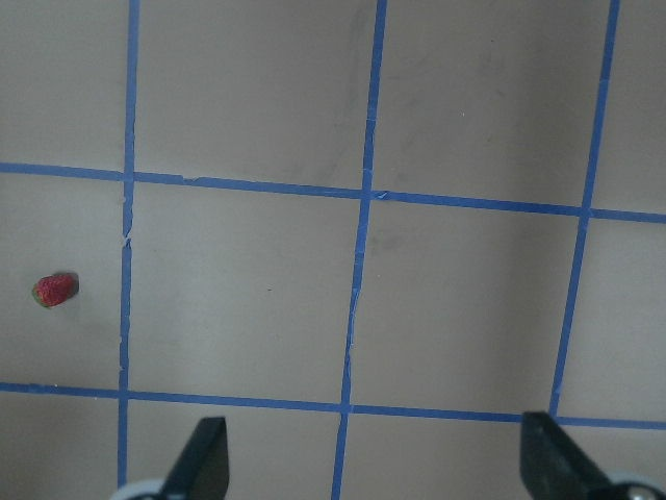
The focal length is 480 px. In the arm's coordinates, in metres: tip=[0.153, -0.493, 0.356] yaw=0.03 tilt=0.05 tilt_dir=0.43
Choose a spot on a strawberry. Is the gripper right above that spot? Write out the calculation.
Strawberry: pixel (52, 291)
Where the gripper would land: (335, 277)
Gap right in the picture ≈ -0.284 m
Gap up in the picture ≈ 0.000 m
Picture right, in the arm's axes = (cos(yaw), sin(yaw)) = (cos(0.03), sin(0.03)) = (1.000, 0.030)
Picture up, in the arm's axes = (-sin(yaw), cos(yaw)) = (-0.030, 1.000)
Move = gap right × picture right + gap up × picture up = -0.284 × (1.000, 0.030) + 0.000 × (-0.030, 1.000) = (-0.284, -0.009) m
Target = tip + move = (0.153, -0.493) + (-0.284, -0.009) = (-0.131, -0.502) m
Length of the move = √((-0.284)² + (-0.009)²) = 0.284 m
Lined up (within 0.02 m)? 0.284 ≥ 0.02, so no
